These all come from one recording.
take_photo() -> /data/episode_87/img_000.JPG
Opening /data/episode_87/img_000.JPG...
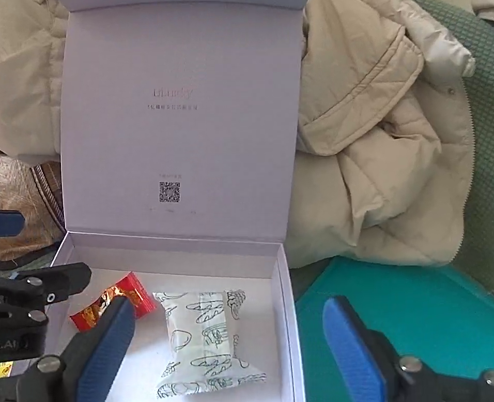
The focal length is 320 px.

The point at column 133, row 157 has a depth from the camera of 276 mm.
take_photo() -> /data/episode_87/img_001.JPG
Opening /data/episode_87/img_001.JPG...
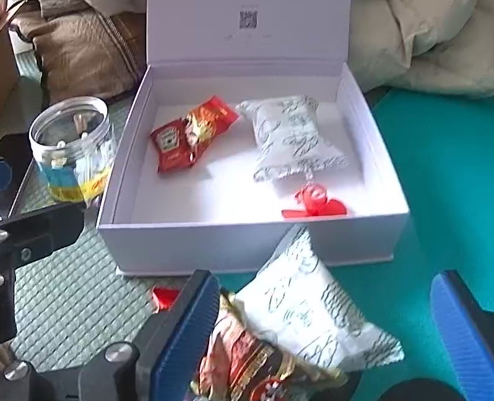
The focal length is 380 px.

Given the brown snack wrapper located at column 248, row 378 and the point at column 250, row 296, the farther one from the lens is the point at column 250, row 296.
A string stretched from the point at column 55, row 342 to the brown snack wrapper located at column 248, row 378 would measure 163 mm.
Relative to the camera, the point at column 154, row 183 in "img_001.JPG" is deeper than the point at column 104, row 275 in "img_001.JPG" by 58 mm.
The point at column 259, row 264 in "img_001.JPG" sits 287 mm from the camera.
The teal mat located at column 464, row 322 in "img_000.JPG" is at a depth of 308 mm.
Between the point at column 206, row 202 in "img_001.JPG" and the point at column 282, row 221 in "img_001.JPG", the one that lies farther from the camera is the point at column 206, row 202 in "img_001.JPG".
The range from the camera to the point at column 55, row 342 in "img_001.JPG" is 257 mm.
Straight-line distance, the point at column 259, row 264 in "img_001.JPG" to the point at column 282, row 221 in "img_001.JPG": 51 mm.
